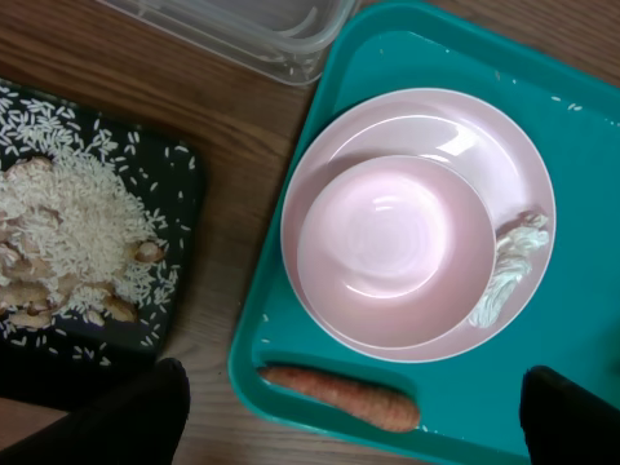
Operator: Which horizontal and vertical shift centers the end effector on the carrot @ [376, 404]?
Robot: 1.5 centimeters right and 17.3 centimeters down, then it's aligned.
Operator: Am I, at my fingertips, closer than 10 centimeters to the pink bowl @ [397, 244]?
Robot: no
Operator: Given the gripper's current pointing direction, how far ahead of the fingertips is the plate @ [437, 124]?
Robot: Around 20.8 centimeters forward.
Operator: side-to-side offset of the plate @ [437, 124] from fingertips
Robot: That's 5.3 centimeters right.
Operator: Determine the axial distance between the fingertips and the carrot @ [376, 404].
Robot: The carrot @ [376, 404] is 14.7 centimeters ahead.
Operator: Teleop check: in the wrist view, should I jog up or down to line up with the plate @ [437, 124], and how far?
Robot: Just 1.5 centimeters up.
